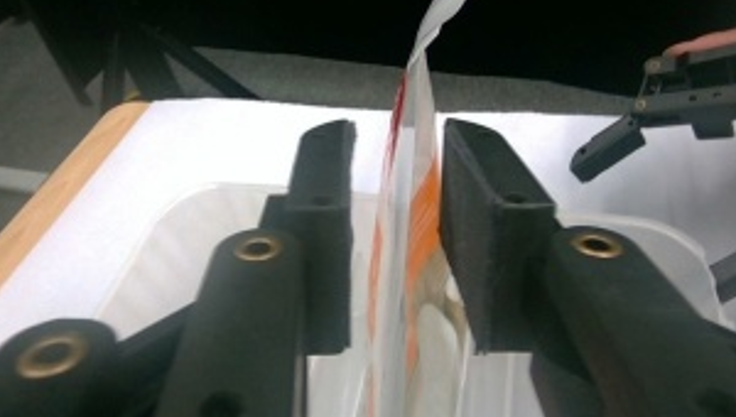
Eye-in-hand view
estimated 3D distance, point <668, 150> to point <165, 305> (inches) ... 12.7
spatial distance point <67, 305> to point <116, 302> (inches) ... 5.7
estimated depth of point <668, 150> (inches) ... 13.8
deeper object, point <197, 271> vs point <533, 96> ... point <533, 96>
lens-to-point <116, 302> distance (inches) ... 8.9
